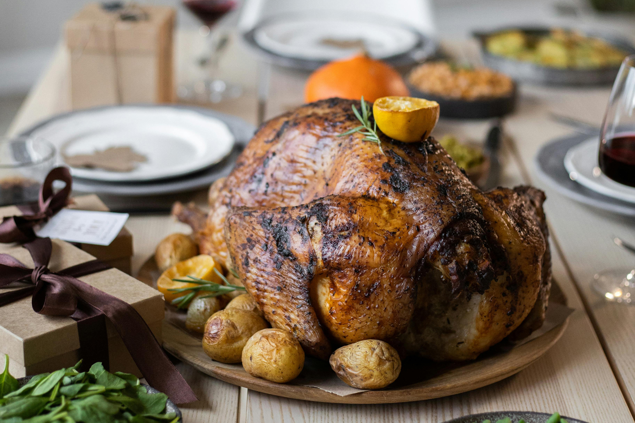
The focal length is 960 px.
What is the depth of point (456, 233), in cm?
84.4
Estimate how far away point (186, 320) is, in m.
0.929
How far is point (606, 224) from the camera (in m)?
1.193
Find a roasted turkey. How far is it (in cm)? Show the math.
Position in the image: (376, 241)
Edges: (176, 205), (546, 294)
Size in pixels = sqrt((546 - 176)**2 + (294 - 205)**2) = 381 px
True size ~ 34.6 cm
Distance = focal length * true size / size in pixels = 960 * 34.6 / 381 = 87.2 cm
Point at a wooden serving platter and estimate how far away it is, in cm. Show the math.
Position in the image: (401, 390)
Edges: (165, 348), (537, 358)
Size in pixels = sqrt((537 - 165)**2 + (358 - 348)**2) = 372 px
True size ~ 33.6 cm
Distance = focal length * true size / size in pixels = 960 * 33.6 / 372 = 86.7 cm
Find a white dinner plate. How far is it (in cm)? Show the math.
Position in the image: (144, 137)
Edges: (31, 133), (233, 142)
Size in pixels = sqrt((233 - 31)**2 + (142 - 133)**2) = 202 px
True size ~ 27.6 cm
Distance = focal length * true size / size in pixels = 960 * 27.6 / 202 = 131.2 cm
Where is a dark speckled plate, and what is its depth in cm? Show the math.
Position in the image: (512, 415)
Edges: (446, 422), (585, 422)
Size in pixels = 585 - 446 = 139 px
True size ~ 11.8 cm
Distance = focal length * true size / size in pixels = 960 * 11.8 / 139 = 81.5 cm
